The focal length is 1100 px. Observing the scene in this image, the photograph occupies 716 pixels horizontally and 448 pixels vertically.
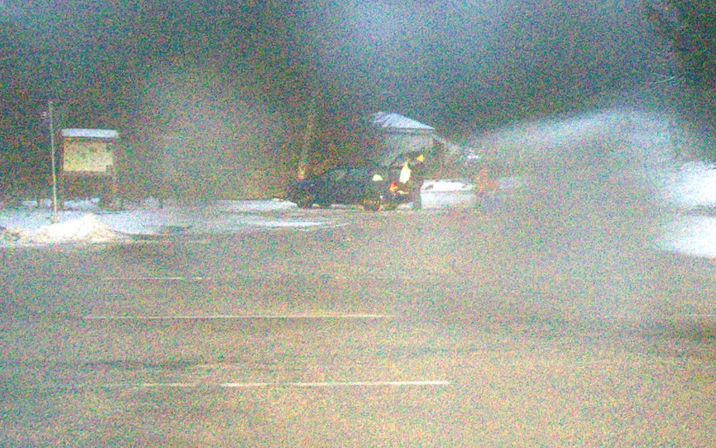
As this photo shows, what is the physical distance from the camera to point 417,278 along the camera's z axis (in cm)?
1450

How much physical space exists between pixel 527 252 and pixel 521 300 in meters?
7.86

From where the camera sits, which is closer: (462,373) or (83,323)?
(462,373)

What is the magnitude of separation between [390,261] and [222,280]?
384 cm

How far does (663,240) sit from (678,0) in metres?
15.1

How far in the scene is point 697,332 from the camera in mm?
9918

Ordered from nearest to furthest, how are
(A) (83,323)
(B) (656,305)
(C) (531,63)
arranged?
(A) (83,323), (B) (656,305), (C) (531,63)

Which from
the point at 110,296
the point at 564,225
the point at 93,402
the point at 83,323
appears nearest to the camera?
the point at 93,402

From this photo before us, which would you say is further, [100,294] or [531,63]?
[531,63]

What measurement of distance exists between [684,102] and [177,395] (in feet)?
107

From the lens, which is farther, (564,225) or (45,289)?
(564,225)

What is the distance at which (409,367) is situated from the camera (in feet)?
27.4

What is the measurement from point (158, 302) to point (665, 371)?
232 inches

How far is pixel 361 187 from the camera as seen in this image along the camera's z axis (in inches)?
1451

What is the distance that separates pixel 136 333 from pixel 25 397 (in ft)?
8.38

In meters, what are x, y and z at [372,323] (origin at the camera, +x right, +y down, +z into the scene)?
(0.14, 0.90, 10.57)

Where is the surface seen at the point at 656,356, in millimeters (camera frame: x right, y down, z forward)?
(2386, 1010, 8691)

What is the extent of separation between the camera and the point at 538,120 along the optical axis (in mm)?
67576

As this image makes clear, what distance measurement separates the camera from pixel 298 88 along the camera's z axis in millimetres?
43633

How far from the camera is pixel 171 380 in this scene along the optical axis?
7.95 m

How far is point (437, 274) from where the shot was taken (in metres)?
15.2

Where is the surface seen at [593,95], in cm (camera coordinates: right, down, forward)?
(1442, -747, 6632)

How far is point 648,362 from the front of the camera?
845 cm
